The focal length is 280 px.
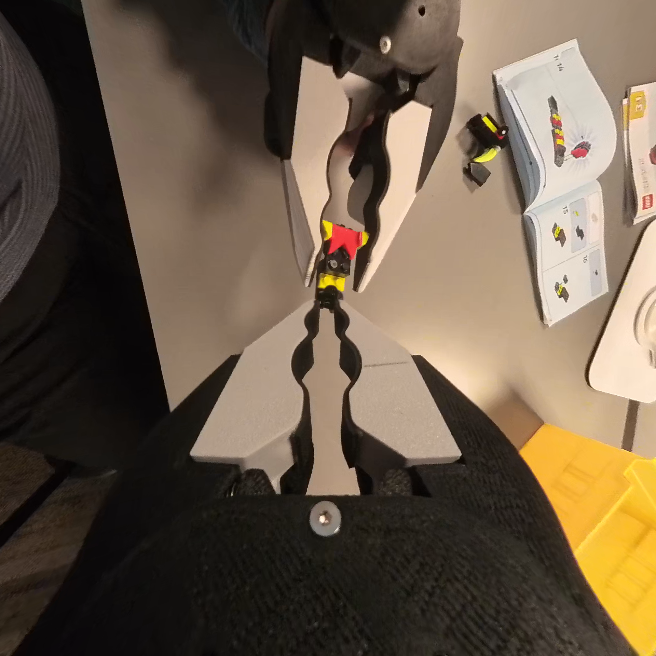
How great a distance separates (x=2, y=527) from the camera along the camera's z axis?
0.52 metres

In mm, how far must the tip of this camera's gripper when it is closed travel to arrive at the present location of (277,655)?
130

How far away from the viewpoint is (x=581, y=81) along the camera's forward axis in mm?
268

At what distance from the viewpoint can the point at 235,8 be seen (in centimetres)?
16.6

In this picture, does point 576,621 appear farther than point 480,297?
No

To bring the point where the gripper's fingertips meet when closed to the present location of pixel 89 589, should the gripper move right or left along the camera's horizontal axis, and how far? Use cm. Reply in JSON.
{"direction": "left", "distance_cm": 3.9}

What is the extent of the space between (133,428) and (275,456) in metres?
0.35

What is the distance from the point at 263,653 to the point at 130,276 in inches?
13.92

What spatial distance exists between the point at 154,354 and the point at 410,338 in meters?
0.30

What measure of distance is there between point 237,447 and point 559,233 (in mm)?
379

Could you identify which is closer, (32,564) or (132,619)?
(132,619)

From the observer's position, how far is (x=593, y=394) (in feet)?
1.21

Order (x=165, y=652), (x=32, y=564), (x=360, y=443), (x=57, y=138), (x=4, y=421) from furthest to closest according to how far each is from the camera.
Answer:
(x=32, y=564) → (x=4, y=421) → (x=57, y=138) → (x=360, y=443) → (x=165, y=652)

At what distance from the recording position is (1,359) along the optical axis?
10.11 inches

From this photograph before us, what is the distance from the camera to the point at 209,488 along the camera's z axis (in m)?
0.06

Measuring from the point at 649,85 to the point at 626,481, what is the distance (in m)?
0.41

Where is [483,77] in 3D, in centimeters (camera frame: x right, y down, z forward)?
(14.3, -23.0, 25.3)

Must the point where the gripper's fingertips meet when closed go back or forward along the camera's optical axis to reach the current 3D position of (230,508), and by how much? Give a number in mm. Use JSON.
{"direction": "back", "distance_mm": 102}

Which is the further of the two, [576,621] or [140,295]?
[140,295]

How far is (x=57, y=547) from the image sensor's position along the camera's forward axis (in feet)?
2.82

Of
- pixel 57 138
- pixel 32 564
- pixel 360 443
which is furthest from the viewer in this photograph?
pixel 32 564

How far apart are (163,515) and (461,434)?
0.225 ft

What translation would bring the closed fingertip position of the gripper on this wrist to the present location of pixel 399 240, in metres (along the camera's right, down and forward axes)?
(0.069, -0.070, 0.109)

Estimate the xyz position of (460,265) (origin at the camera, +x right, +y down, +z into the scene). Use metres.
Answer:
(0.137, -0.065, 0.283)

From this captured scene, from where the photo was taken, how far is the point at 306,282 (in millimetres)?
160

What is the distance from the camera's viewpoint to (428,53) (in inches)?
5.14

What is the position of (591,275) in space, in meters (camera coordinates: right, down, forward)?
(0.313, -0.062, 0.327)
